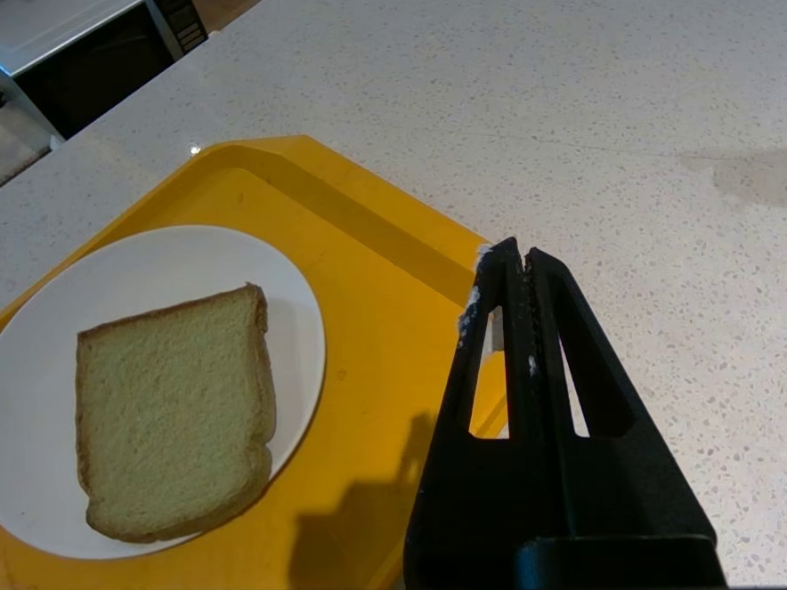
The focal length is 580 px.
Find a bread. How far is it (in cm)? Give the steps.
Location: (173, 364)
Edge pixels: (76, 423), (274, 406)
Span in pixels = sqrt((274 - 76)^2 + (423 - 406)^2) = 199 px
Actual span: about 10.8 cm
Distance = focal length * actual span / span in pixels = 580 * 10.8 / 199 = 31.5 cm
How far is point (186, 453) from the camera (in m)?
0.306
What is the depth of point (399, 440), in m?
0.330
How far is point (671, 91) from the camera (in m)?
0.479
